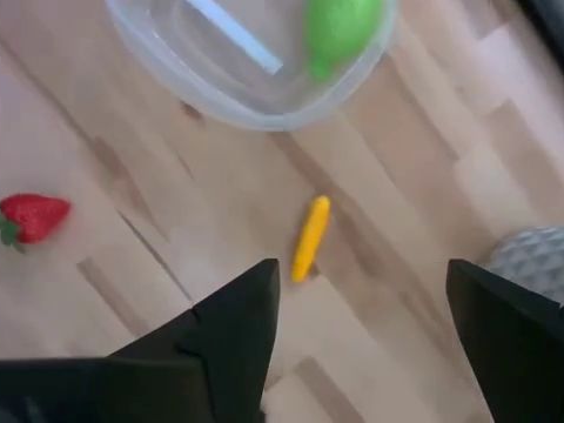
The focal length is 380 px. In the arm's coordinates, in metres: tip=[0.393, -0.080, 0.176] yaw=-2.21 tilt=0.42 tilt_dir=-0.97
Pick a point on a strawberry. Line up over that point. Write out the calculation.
Strawberry: at (29, 215)
Spot straight below the gripper: (315, 244)
Error right in the image ≈ -0.182 m
Error up in the image ≈ 0.020 m
Image right, in the arm's axes = (cos(yaw), sin(yaw)) = (cos(-2.21), sin(-2.21)) = (-0.597, -0.803)
Image up, in the arm's axes = (-sin(yaw), cos(yaw)) = (0.803, -0.597)
Move = error right * image right + error up * image up = -0.182 * (-0.597, -0.803) + 0.020 * (0.803, -0.597) = (0.125, 0.134) m
Target = tip + move = (0.393, -0.080) + (0.125, 0.134) = (0.518, 0.054) m
Length of the move = sqrt(0.125^2 + 0.134^2) = 0.183 m
Already lined up (within 0.02 m)? 0.183 >= 0.02, so no
